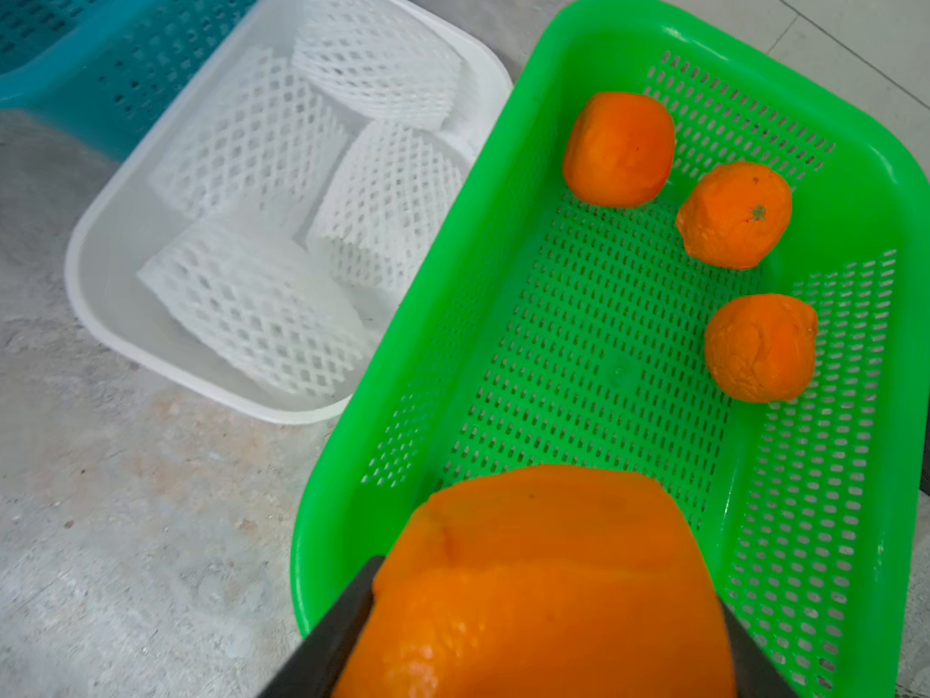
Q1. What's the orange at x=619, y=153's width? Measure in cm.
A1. 6.9 cm

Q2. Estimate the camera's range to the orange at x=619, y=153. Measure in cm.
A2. 29.2 cm

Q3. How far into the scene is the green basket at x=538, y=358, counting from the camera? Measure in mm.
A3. 313 mm

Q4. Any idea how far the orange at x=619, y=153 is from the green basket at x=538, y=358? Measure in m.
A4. 0.136 m

